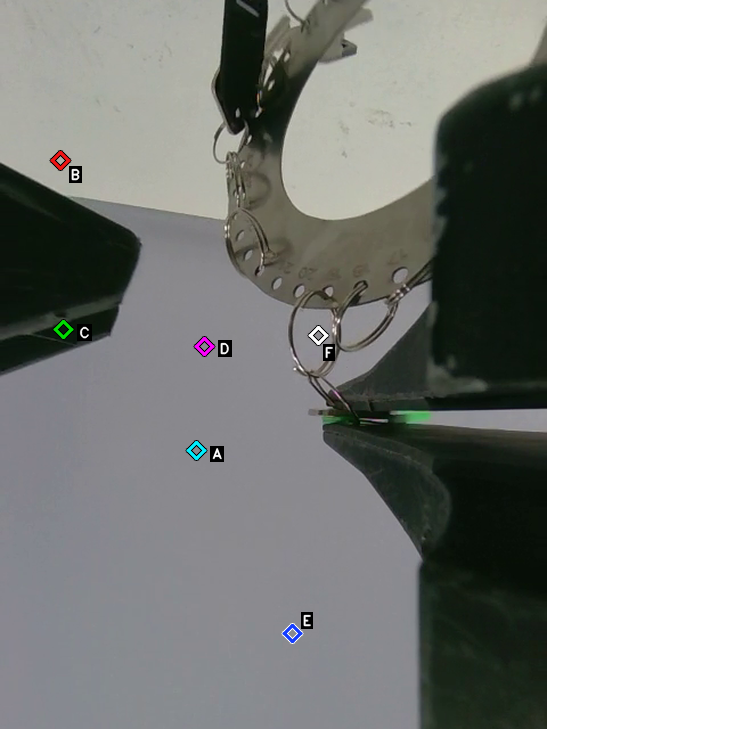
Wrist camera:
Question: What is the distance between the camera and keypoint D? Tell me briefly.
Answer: Close to 0.622 m.

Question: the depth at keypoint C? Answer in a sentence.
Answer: I'd say 0.133 m.

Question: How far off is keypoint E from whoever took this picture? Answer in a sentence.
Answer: It's about 0.525 m away.

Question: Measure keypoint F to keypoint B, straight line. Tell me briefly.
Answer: 0.351 m

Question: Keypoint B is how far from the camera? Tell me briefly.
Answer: Looks like 0.556 m.

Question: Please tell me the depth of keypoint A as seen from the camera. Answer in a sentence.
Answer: The depth is 0.586 m.

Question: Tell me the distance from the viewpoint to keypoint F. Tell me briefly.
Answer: 0.618 m.

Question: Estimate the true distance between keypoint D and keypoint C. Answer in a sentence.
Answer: I get 0.491 m.

